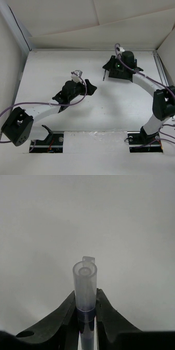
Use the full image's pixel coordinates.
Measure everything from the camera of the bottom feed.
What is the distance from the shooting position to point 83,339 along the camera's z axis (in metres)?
0.139

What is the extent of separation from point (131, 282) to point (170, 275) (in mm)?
59

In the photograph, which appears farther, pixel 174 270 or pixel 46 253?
pixel 46 253

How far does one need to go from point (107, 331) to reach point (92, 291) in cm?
3.8

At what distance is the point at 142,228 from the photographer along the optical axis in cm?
30.8

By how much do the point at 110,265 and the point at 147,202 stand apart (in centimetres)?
11.1

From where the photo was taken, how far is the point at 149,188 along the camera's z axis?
1.015 ft

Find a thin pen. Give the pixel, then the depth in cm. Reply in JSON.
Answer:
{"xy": [86, 313], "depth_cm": 12.0}

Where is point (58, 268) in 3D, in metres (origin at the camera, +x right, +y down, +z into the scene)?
(-0.058, 0.011, 0.407)

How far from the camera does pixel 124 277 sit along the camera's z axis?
0.315 meters

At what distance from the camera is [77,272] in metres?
0.107

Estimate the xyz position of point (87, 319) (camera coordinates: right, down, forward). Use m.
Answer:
(0.000, 0.034, 0.122)

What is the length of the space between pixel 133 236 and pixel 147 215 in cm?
3.7

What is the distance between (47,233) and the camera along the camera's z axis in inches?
17.30

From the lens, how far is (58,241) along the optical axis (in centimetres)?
41.8

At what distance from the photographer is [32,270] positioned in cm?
45.4

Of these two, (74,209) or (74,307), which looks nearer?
(74,307)

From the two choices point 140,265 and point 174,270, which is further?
point 140,265
